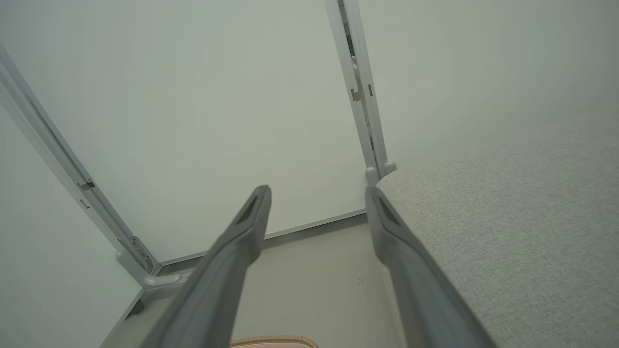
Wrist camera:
Give the depth of pixel (x=432, y=145) relative to the camera. -> about 76.9 centimetres
Tell me the distance from the viewpoint to pixel (x=454, y=193). -> about 36.6 centimetres
Give me the range from the camera to pixel (x=449, y=81). -> about 68.8 centimetres
How far away does pixel (x=262, y=176) sit from the point where this was shot? -> about 82.5 centimetres
Along the viewing direction, how far away is pixel (x=210, y=178)? -> about 83.2 centimetres
Which has the larger distance to the camera, pixel (x=412, y=329) or pixel (x=72, y=270)? -> pixel (x=72, y=270)
Measure the straight-line distance from pixel (x=210, y=178) to pixel (x=432, y=145). -> about 75.9 centimetres
